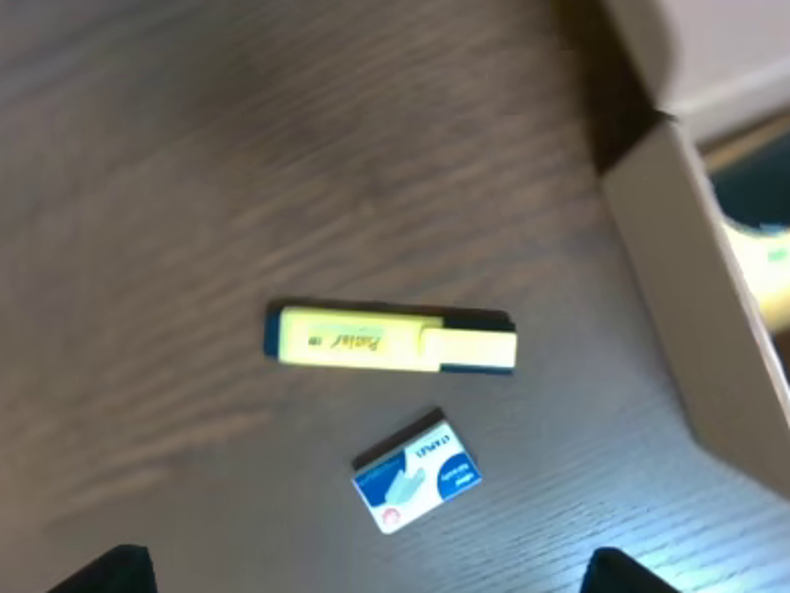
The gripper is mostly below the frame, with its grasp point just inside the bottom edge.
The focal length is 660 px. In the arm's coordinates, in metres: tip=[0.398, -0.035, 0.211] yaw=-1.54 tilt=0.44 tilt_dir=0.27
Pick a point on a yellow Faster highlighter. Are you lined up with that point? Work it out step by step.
Yellow Faster highlighter: at (323, 337)
Spot straight below the gripper: (410, 407)
Gap right in the image ~ -0.040 m
Gap up in the image ~ 0.033 m
Image right, in the arm's axes = (cos(yaw), sin(yaw)) = (cos(-1.54), sin(-1.54)) = (0.031, -1.000)
Image up, in the arm's axes = (-sin(yaw), cos(yaw)) = (1.000, 0.031)
Move = gap right * image right + gap up * image up = -0.040 * (0.031, -1.000) + 0.033 * (1.000, 0.031) = (0.032, 0.041) m
Goal = tip + move = (0.398, -0.035) + (0.032, 0.041) = (0.430, 0.006) m
Length of the move = sqrt(0.032**2 + 0.041**2) = 0.052 m
Lined up (within 0.02 m)? 0.052 >= 0.02, so no
